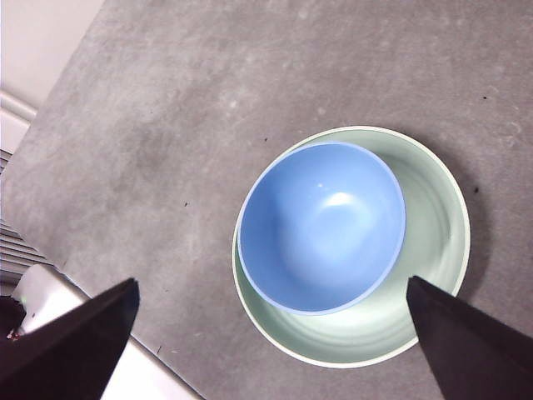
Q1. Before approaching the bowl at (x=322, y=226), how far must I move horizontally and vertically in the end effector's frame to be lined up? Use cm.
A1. You'd move 4.5 cm to the right and 7.5 cm down.

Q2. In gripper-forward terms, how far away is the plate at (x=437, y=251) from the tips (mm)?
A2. Approx. 151 mm.

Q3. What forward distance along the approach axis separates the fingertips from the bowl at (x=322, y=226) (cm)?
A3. Roughly 20.6 cm ahead of the tips.

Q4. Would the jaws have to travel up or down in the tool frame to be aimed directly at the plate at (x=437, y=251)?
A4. Move down.

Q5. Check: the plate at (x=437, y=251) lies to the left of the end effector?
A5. no

